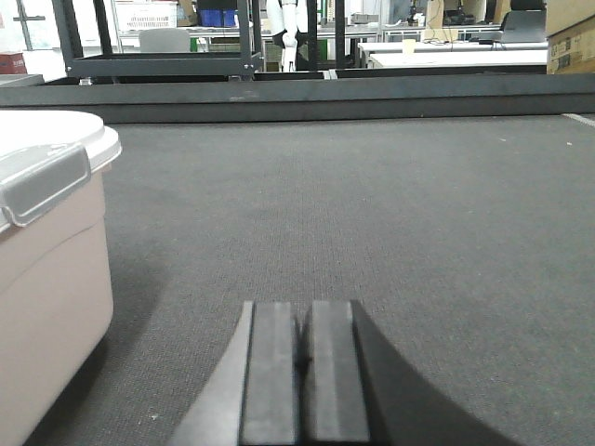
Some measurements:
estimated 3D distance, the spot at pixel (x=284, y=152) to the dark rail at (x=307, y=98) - 21.2 centimetres.
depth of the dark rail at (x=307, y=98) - 90.8 centimetres.
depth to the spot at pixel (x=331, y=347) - 9.2 centimetres.
